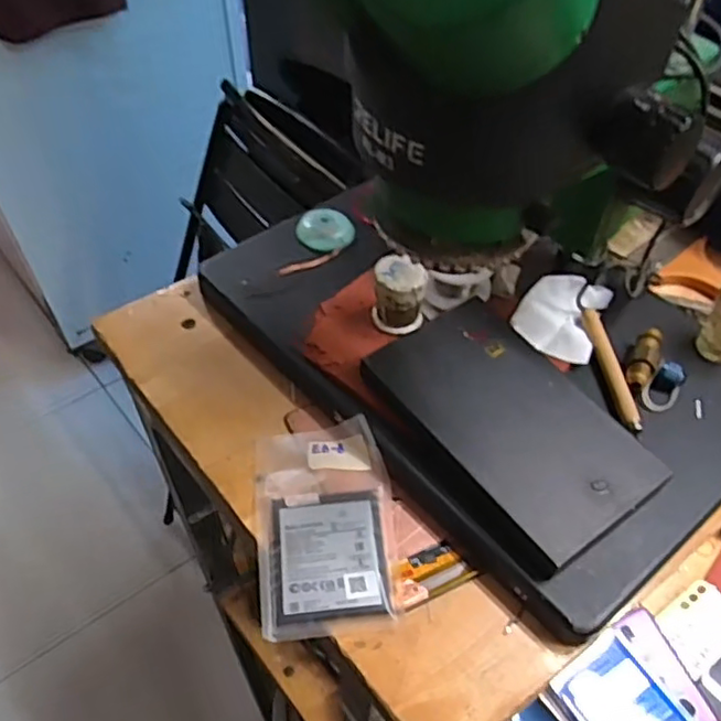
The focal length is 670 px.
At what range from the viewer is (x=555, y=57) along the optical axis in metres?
0.23

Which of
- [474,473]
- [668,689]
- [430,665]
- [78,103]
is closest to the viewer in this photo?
[430,665]

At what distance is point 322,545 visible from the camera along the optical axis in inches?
15.14

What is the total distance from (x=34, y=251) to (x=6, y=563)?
695mm

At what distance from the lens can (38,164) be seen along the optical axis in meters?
1.44

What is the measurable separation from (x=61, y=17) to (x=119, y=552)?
1070 millimetres

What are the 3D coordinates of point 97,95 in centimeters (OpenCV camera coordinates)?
(-50.1, -49.2, 140.8)

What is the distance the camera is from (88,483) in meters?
1.67

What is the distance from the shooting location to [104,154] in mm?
1492

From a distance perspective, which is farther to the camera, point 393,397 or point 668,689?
point 668,689

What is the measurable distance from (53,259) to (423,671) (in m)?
1.45

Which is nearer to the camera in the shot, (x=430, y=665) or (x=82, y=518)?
(x=430, y=665)

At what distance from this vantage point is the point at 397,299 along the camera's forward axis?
447 millimetres

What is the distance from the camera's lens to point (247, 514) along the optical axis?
404mm

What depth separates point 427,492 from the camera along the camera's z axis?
40.2 centimetres

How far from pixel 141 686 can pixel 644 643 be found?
101.4 centimetres

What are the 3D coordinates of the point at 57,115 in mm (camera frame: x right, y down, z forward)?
(-575, -452, 1400)

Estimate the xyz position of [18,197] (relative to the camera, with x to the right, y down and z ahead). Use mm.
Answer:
(-685, -311, 1449)

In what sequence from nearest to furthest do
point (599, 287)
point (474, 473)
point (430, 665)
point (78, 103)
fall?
1. point (430, 665)
2. point (474, 473)
3. point (599, 287)
4. point (78, 103)

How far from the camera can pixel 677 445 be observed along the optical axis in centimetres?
42.1

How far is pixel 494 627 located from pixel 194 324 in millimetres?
304

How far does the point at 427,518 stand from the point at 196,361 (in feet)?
0.67

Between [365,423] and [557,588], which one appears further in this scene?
[365,423]
